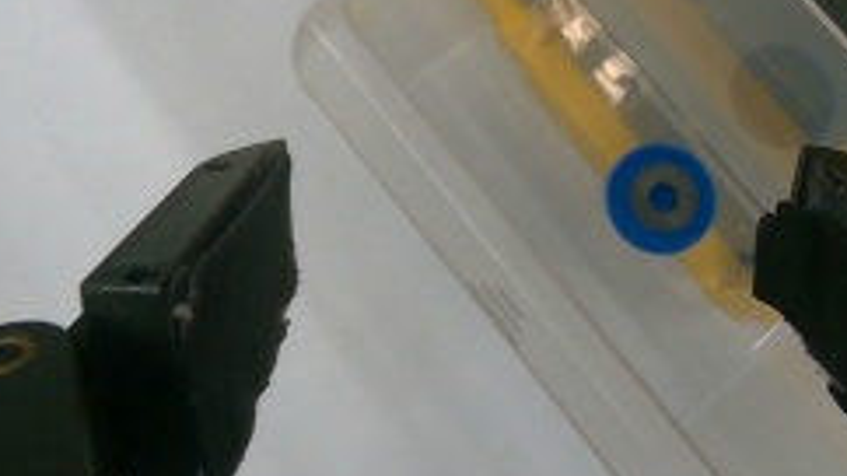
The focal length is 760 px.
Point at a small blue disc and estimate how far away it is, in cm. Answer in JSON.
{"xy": [659, 183], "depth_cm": 20.3}
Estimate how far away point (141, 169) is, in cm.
31.7
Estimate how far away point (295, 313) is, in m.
0.31
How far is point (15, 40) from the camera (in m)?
0.32
